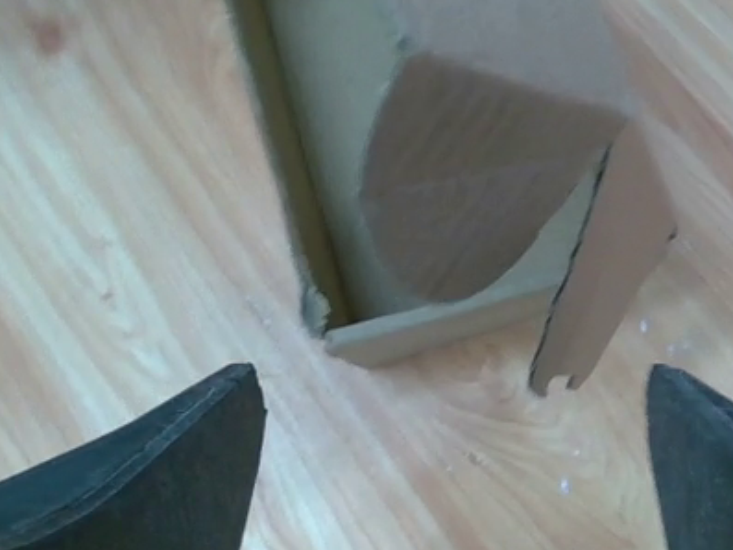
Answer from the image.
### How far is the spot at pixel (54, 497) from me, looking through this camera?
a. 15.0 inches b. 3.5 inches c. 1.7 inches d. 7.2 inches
b

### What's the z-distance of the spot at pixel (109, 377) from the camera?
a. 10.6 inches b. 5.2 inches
a

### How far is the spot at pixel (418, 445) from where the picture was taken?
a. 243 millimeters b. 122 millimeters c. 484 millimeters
a

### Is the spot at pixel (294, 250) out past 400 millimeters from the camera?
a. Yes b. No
b

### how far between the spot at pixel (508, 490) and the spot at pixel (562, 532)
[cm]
2.0 centimeters.

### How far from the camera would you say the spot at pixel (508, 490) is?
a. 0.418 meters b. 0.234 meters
b

